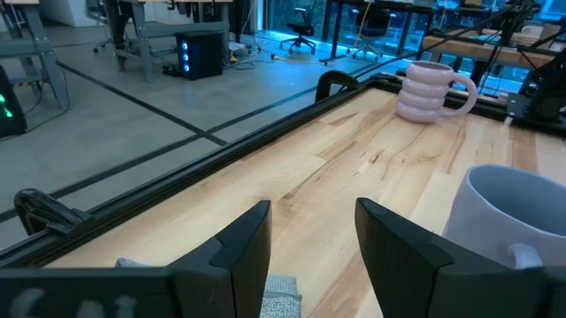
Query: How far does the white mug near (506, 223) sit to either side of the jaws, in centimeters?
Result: 13.6 cm to the right.
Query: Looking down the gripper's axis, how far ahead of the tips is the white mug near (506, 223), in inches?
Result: Approx. 2.6 in.
